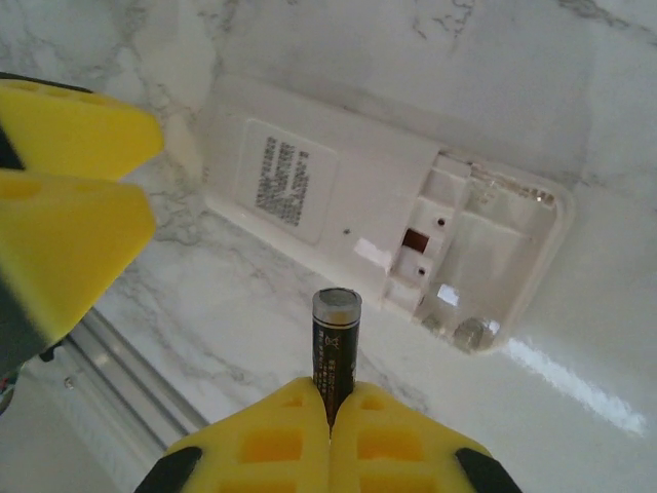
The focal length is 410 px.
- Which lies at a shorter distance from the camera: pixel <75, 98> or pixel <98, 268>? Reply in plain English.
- That's pixel <98, 268>.
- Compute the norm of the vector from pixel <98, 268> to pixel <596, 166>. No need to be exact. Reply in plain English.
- I get 127 mm.
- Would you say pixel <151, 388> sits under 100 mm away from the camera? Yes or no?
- no
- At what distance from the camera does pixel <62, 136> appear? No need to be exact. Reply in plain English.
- It's roughly 161 mm from the lens.
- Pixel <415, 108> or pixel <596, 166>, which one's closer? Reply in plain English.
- Should be pixel <596, 166>.
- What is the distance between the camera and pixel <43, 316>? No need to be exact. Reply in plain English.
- Maybe 90 mm.
